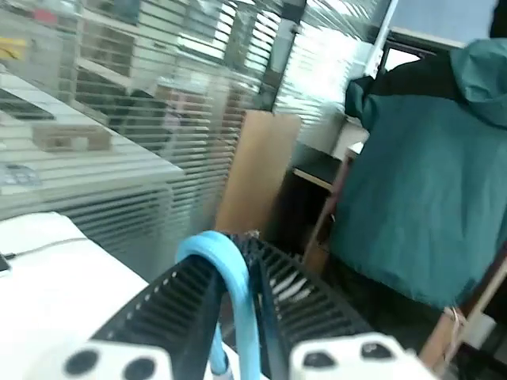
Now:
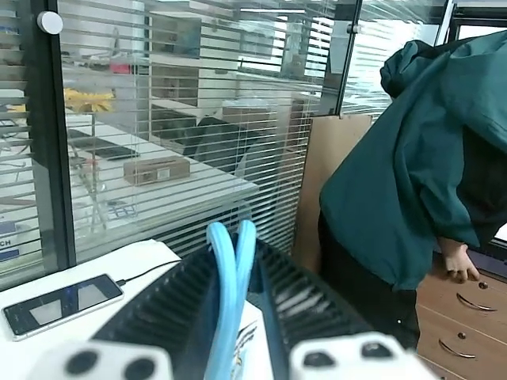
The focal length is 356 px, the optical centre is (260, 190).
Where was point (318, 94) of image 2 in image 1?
[256, 88]
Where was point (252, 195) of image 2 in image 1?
[176, 179]
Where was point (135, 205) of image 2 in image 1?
[40, 172]
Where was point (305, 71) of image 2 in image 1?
[246, 62]
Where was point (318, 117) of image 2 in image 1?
[252, 110]
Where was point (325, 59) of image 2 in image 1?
[268, 55]
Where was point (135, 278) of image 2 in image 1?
[29, 252]
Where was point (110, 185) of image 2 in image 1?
[12, 145]
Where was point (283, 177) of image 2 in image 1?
[210, 165]
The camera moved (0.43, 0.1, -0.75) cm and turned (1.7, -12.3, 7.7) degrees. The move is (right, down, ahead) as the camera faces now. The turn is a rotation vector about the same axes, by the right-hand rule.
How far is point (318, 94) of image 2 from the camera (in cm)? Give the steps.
In image 1: (256, 88)
Lens distortion: small
With the camera's turn undone = (256, 88) rotated by (-1.7, 12.3, -7.7) degrees = (320, 94)
Disparity in x = 320 - 318 = 2 px, too small to triangulate
Estimated depth ≈ 122.4 cm
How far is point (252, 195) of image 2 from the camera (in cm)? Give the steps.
In image 1: (176, 179)
Lens distortion: small
With the camera's turn undone = (176, 179) rotated by (-1.7, 12.3, -7.7) degrees = (254, 196)
Disparity in x = 254 - 252 = 2 px, too small to triangulate
Estimated depth ≈ 114.0 cm
